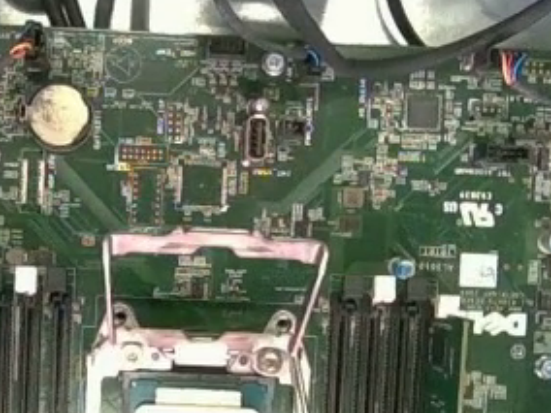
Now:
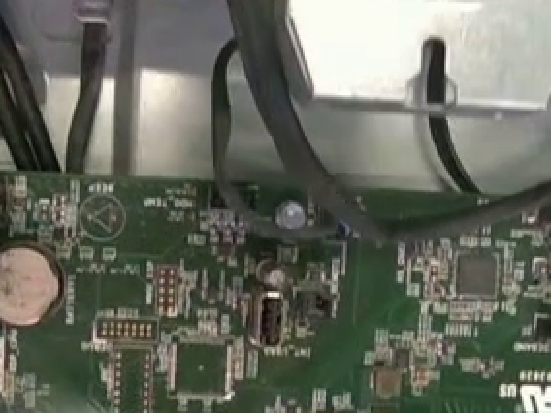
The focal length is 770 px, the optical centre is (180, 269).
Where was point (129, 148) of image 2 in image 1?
[143, 20]
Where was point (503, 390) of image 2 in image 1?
[446, 206]
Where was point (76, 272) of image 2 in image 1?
[102, 107]
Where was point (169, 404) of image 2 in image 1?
[176, 214]
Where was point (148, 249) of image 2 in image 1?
[160, 89]
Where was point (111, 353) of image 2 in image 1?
[130, 173]
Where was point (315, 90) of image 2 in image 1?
out of view
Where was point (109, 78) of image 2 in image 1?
out of view
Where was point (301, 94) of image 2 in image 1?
out of view
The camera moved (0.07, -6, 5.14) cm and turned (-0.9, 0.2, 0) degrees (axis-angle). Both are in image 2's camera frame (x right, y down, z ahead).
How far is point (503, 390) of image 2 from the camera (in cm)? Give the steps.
Same point in image 1: (446, 206)
Lens distortion: small
Corrected for the turn = (446, 206) rotated by (0.9, -0.2, 0) degrees = (443, 194)
Disparity in y = 194 - 390 = -196 px
Pixels from centre = 194 - 269 = -75 px
Depth = (focal length * move down - pixels from centre * move ahead) / disparity = (770 * (-6) - (-75) * 5.14) / (-196) = (-4620 - (-385.5)) / (-196) = -4234.5 / (-196) = 21.6 cm
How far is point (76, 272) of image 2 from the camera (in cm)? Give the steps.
Same point in image 1: (102, 107)
Lens distortion: small
Corrected for the turn = (102, 107) rotated by (0.9, -0.2, 0) degrees = (99, 94)
Disparity in y = 94 - 272 = -178 px
Pixels from centre = 94 - 269 = -175 px
Depth = (focal length * move down - pixels from centre * move ahead) / disparity = (770 * (-6) - (-175) * 5.14) / (-178) = (-4620 - (-899.5)) / (-178) = -3720.5 / (-178) = 20.9 cm
